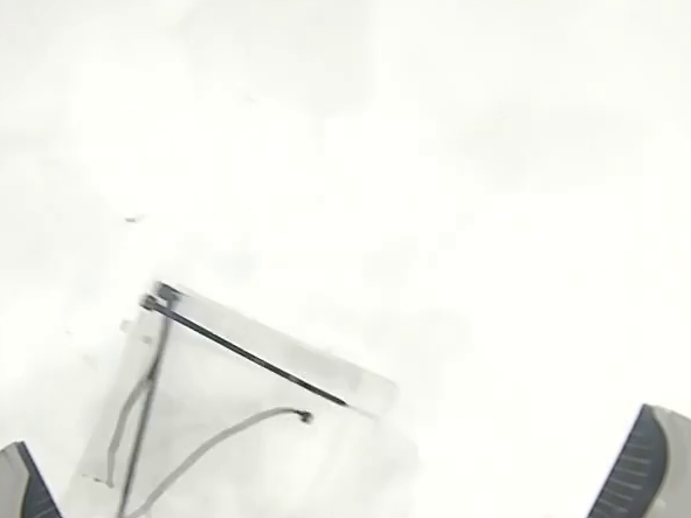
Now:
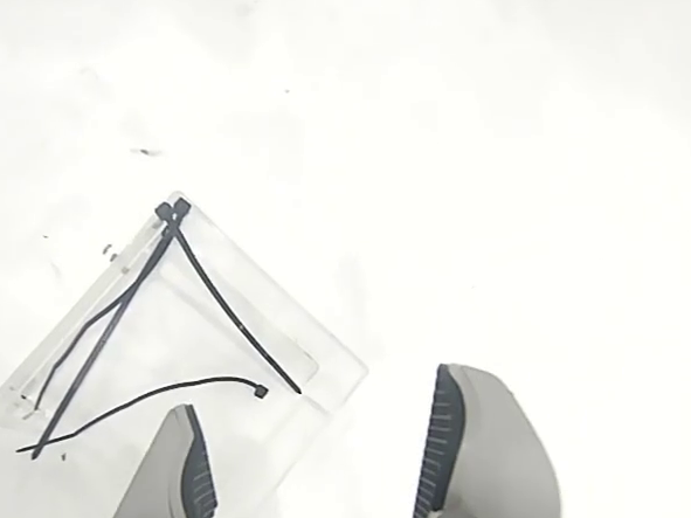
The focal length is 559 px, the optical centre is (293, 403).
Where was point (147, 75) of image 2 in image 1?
[108, 144]
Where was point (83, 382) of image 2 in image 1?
[139, 457]
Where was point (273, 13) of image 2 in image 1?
[214, 23]
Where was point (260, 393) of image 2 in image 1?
[305, 418]
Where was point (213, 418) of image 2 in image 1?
[268, 454]
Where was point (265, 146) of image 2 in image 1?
[246, 171]
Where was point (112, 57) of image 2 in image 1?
[70, 140]
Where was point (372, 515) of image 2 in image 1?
[455, 505]
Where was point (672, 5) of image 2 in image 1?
out of view
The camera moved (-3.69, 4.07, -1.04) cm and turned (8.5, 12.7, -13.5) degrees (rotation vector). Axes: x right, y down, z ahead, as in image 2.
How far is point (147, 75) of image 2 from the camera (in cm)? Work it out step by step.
In image 1: (108, 144)
Lens distortion: too large to triangulate
Depth ~ 21.2 cm
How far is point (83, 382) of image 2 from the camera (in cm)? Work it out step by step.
In image 1: (139, 457)
Lens distortion: small
With the camera's turn undone = (139, 457) rotated by (-8.5, -12.7, 13.5) degrees = (-30, 493)
Disparity in x = -30 - 83 = -113 px
Pixels from centre = -30 - 293 = -323 px
Depth = (focal length * move right - pixels from centre * move ahead) / disparity = (559 * (-3.69) - (-323) * (-1.04)) / (-113) = (-2062.71 - 335.92) / (-113) = -2398.63 / (-113) = 21.2 cm
